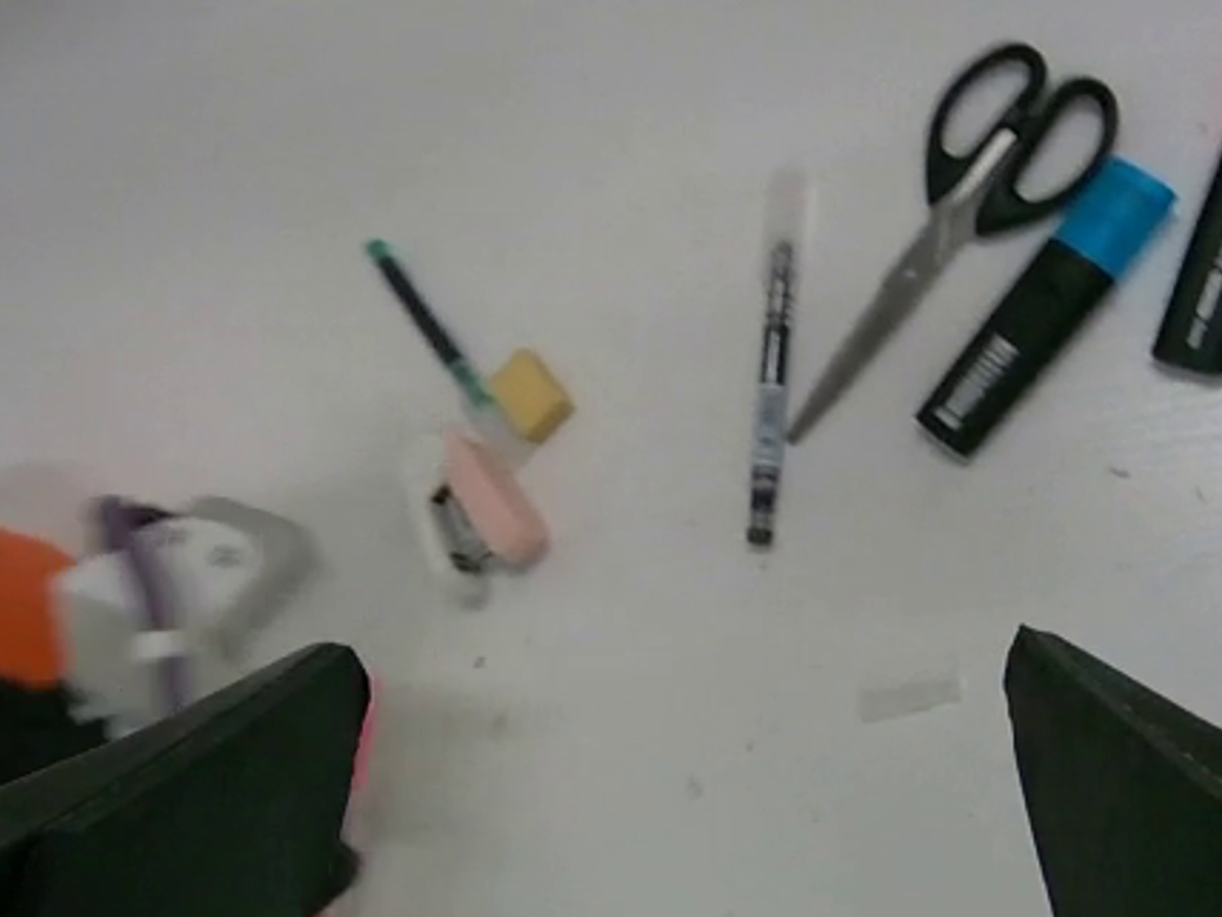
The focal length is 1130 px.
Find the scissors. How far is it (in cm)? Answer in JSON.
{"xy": [975, 192], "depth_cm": 38.5}
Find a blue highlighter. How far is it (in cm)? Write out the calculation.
Pixel: (1112, 221)
Edges: (942, 447), (1146, 175)
Size in pixels = sqrt((1146 - 942)**2 + (447 - 175)**2) = 340 px
True size ~ 10.5 cm
Distance = focal length * true size / size in pixels = 1130 * 10.5 / 340 = 34.9 cm
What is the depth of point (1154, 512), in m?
0.345
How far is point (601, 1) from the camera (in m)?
0.484
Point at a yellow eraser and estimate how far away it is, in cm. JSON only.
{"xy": [523, 387], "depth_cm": 44.9}
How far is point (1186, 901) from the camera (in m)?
0.093
